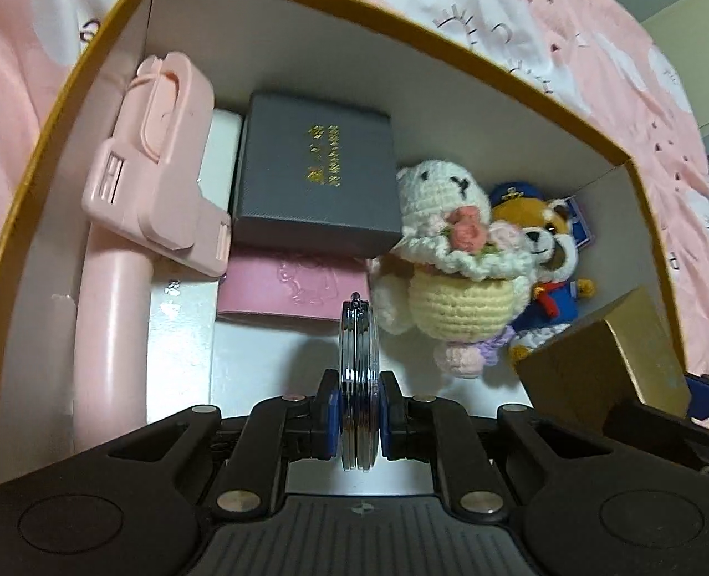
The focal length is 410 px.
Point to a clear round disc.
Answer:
(358, 350)

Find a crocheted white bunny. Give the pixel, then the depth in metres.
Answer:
[443, 267], 0.177 metres

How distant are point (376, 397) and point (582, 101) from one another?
389 millimetres

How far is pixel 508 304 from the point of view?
18.9 centimetres

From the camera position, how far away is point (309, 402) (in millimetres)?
105

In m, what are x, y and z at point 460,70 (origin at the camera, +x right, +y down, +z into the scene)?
(0.050, -0.103, 0.172)

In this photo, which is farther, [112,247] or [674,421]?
[112,247]

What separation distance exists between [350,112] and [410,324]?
4.39 inches

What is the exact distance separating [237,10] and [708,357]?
546 mm

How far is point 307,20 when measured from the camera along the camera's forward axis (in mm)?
147

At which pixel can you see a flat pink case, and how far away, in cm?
(287, 290), 19.4 cm

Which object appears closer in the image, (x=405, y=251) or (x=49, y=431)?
(x=49, y=431)

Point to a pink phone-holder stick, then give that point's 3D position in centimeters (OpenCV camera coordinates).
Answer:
(149,189), at (-6.7, -3.2, 12.0)

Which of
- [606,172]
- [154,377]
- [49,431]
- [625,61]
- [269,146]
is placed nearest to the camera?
[49,431]

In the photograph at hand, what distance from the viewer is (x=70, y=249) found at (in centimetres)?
10.8

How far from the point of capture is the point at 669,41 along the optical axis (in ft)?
4.854

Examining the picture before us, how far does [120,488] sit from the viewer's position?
2.32 inches

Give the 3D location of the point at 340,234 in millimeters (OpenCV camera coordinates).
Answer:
(-6, -24, 180)

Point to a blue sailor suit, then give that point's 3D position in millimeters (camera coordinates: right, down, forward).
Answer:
(556,306), at (123, 11, 231)

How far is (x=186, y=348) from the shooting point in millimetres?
155

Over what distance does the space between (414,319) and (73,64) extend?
0.684ft

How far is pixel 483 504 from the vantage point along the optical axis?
5.9 centimetres

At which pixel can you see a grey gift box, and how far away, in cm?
[313, 168], 17.8 cm
